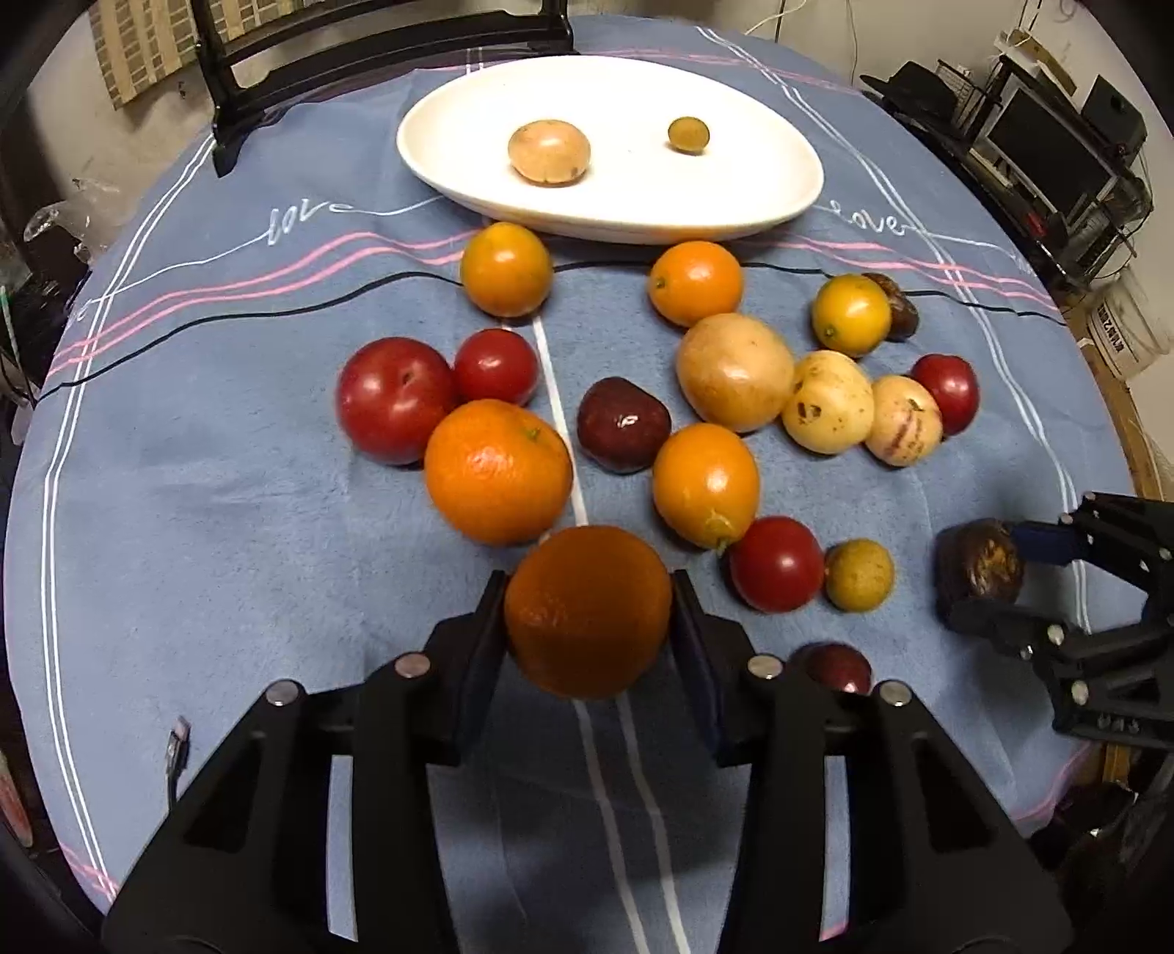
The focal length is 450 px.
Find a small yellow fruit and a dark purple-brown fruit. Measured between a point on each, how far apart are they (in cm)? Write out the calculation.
Small yellow fruit: pixel (862, 571), depth ≈ 12.5 cm
Dark purple-brown fruit: pixel (625, 425), depth ≈ 14.2 cm
Difference in the image plane ≈ 9.1 cm
Depth difference = 14.2 − 12.5 = 1.7 cm
Distance = √(difference in the image plane² + depth difference²) = √(9.1² + 1.7²) = 9.3 cm
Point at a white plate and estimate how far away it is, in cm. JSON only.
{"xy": [642, 194], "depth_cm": 21.0}
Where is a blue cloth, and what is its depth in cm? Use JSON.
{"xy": [202, 541], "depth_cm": 12.9}
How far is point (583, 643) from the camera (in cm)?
9.4
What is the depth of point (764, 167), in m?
0.231
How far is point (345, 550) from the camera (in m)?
0.135
